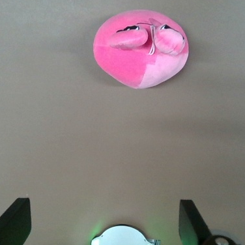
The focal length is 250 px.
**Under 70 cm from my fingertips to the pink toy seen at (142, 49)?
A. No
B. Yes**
B

